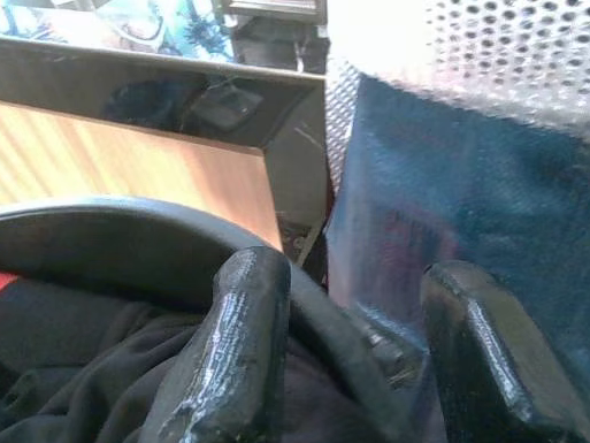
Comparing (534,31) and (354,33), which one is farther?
(354,33)

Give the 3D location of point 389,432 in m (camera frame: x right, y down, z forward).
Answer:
(0.020, 0.046, 0.099)

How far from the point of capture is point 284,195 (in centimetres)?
52.7

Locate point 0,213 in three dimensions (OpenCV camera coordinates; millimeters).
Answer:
(-122, -3, 198)

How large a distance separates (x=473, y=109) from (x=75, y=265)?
197mm

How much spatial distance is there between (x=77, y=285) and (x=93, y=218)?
0.121 feet

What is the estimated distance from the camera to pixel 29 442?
159 mm

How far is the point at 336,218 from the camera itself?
41.1 centimetres

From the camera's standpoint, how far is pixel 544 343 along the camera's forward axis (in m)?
0.065

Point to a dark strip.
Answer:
[117,79]

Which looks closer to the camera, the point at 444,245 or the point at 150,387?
the point at 150,387

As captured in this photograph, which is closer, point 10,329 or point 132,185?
point 10,329

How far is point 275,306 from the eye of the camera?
7.6 cm

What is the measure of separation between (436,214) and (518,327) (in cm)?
22.5

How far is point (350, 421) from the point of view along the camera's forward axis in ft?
0.333

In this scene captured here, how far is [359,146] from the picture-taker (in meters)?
0.314

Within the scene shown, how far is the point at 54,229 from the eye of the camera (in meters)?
0.196

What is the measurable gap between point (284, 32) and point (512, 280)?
0.311 metres
